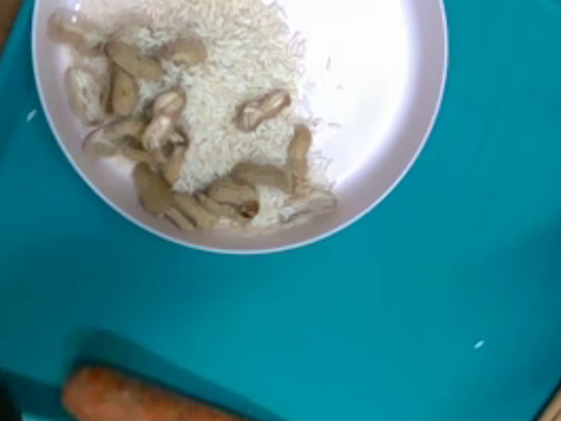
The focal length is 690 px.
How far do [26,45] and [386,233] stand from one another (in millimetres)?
192

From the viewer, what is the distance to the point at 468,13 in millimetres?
340

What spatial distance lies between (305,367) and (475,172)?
133 mm

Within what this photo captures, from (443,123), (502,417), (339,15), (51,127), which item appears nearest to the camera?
(51,127)

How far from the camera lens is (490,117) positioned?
0.351 m

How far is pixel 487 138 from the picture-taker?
353mm

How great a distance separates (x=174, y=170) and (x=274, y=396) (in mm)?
130

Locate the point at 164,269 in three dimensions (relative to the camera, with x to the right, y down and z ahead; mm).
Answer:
(-55, 28, 336)

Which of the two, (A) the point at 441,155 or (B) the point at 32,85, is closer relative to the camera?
(B) the point at 32,85

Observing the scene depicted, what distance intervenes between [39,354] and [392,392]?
17.9 centimetres

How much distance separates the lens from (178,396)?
33.7 cm

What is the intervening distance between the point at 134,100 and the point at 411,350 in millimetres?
191

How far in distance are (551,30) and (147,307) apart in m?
0.250

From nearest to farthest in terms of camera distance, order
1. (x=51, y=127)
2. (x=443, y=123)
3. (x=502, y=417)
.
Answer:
1. (x=51, y=127)
2. (x=443, y=123)
3. (x=502, y=417)

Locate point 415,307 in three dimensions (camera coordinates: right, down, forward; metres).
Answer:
(0.071, 0.051, 0.362)

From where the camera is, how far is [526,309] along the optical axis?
373mm

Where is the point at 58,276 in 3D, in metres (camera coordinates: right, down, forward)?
(-0.103, 0.030, 0.328)

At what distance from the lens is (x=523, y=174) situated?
1.180 feet

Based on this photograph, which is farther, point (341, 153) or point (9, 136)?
point (341, 153)

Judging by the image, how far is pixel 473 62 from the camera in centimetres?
34.5

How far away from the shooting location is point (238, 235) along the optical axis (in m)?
0.322

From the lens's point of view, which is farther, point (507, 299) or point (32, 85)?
point (507, 299)

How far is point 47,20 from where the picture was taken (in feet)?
0.970
